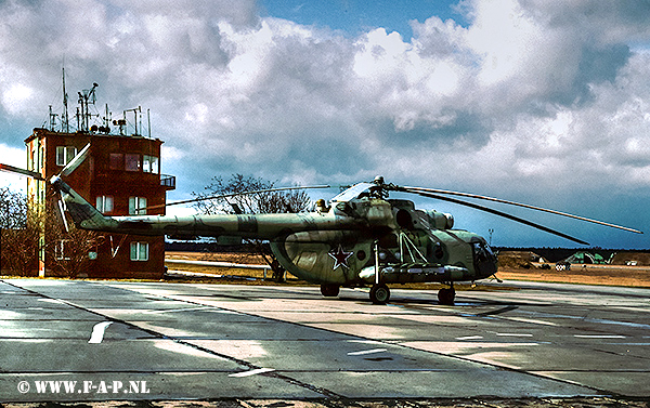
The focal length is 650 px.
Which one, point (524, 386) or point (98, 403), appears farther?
point (524, 386)

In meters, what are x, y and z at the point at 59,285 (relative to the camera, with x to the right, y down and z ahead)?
(-10.74, 3.28, 26.16)

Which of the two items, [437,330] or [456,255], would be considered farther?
[456,255]

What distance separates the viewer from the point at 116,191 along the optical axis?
58625 millimetres

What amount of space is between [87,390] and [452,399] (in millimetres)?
4358

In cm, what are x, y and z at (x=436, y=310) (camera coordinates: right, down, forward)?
(358, 342, 2089)

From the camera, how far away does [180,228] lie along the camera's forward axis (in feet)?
68.3

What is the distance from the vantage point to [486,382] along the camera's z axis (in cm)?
895

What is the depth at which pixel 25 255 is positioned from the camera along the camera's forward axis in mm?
49219

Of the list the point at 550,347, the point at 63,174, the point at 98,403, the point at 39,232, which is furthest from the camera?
the point at 39,232

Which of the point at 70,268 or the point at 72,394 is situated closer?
the point at 72,394

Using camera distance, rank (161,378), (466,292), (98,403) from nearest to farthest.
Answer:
(98,403) < (161,378) < (466,292)

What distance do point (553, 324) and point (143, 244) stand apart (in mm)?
48033

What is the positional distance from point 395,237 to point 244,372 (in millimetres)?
13914

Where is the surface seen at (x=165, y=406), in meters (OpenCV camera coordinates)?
(-1.73, 2.20, 7.03)

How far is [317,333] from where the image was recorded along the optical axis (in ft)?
45.0

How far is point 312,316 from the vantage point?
17.4m

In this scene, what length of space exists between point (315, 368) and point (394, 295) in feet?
62.2

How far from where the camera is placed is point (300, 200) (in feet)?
169

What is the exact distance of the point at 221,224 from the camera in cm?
2119

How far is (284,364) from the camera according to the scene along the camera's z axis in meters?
9.86

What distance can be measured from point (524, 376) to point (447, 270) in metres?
12.7

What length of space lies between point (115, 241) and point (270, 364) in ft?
168
